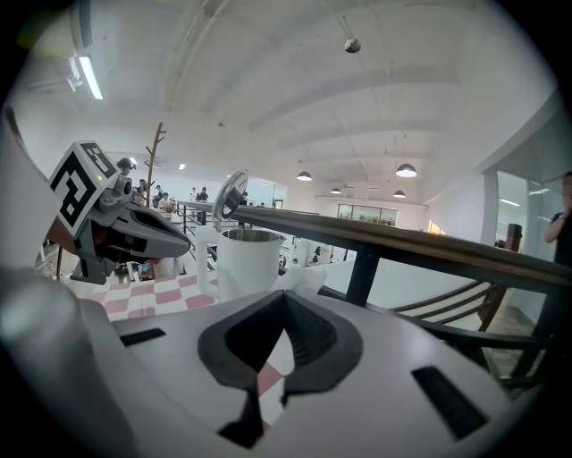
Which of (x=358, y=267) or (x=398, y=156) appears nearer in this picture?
(x=358, y=267)

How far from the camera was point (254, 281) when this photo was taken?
24.8 cm

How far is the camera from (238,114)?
3.049m

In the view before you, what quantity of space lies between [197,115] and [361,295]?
16.268ft

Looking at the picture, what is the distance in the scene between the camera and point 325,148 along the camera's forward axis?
171.64 inches

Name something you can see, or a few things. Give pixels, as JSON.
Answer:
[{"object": "small white paper tea bag", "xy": [302, 279]}]

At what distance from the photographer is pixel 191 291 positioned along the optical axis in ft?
1.252

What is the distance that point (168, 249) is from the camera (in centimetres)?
13.6

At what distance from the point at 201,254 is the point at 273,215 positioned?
0.302 m

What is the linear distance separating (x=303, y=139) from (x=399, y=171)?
315.8cm

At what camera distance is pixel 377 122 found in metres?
2.540

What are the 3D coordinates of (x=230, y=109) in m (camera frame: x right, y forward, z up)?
(-1.523, 2.807, 3.151)

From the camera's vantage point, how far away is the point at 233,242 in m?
0.238

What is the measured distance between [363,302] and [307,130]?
4.623 metres

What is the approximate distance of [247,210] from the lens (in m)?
0.643

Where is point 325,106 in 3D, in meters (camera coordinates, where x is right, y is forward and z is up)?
(0.945, 2.565, 2.922)

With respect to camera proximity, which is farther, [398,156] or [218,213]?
[398,156]

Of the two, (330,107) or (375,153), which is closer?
(330,107)
